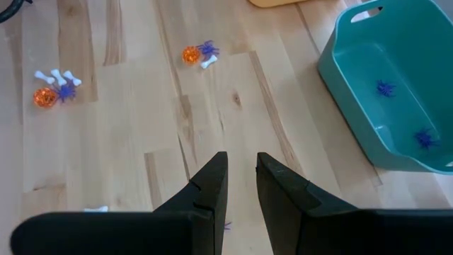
Looking across the image horizontally, which side of the teal bin @ column 386, row 69 are the gripper fingers on?
Left
Which lateral direction should the purple spider trinket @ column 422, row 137 be displaced in so that it is horizontally centred in the frame, the camera remaining stationary?
Left
In the image, is the purple spider trinket up or down from the teal bin @ column 386, row 69?
Down
